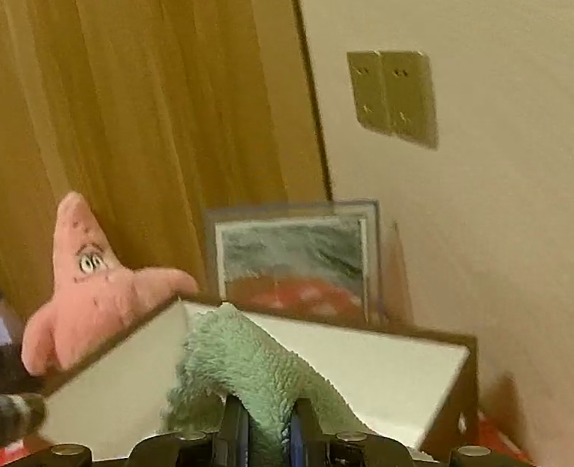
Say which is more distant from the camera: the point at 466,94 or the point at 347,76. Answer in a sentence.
Between the point at 347,76 and the point at 466,94, the one that lies farther from the camera is the point at 347,76.
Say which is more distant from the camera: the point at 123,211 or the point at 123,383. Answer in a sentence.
Between the point at 123,383 and the point at 123,211, the one that lies farther from the camera is the point at 123,211.
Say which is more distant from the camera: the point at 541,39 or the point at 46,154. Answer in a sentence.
Between the point at 46,154 and the point at 541,39, the one that lies farther from the camera is the point at 46,154.
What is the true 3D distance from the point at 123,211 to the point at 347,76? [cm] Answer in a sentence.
The direct distance between the point at 123,211 and the point at 347,76 works out to 34.1cm.
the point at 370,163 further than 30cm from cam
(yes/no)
yes
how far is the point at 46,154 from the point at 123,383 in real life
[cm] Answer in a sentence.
The vector from the point at 123,383 to the point at 46,154 has a length of 32.3cm.
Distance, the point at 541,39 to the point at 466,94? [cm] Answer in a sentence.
Measured point to point, the point at 541,39 and the point at 466,94 are 10.9cm apart.
